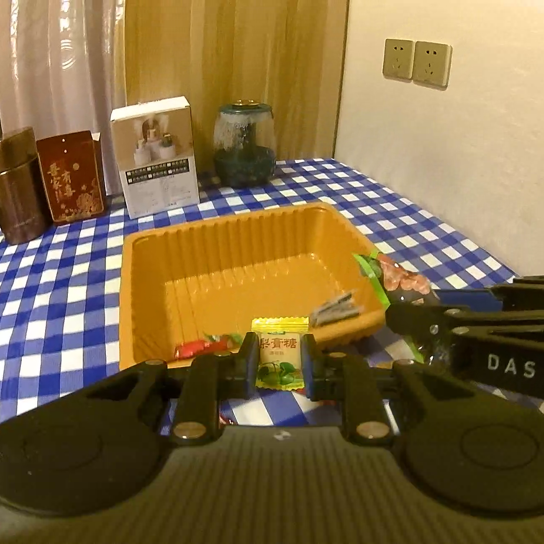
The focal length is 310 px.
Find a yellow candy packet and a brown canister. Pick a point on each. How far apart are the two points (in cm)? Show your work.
Yellow candy packet: at (279, 370), depth ≈ 14.5 cm
Brown canister: at (23, 218), depth ≈ 40.1 cm
Offset across the image ≈ 46.7 cm
Depth offset = 40.1 − 14.5 = 25.6 cm
Total distance = √(offset across the image² + depth offset²) = √(46.7² + 25.6²) = 53.3 cm
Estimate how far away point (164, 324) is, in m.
0.315
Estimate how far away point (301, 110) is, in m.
0.680
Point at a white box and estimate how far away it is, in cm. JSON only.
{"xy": [153, 144], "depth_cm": 44.8}
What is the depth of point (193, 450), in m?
0.053
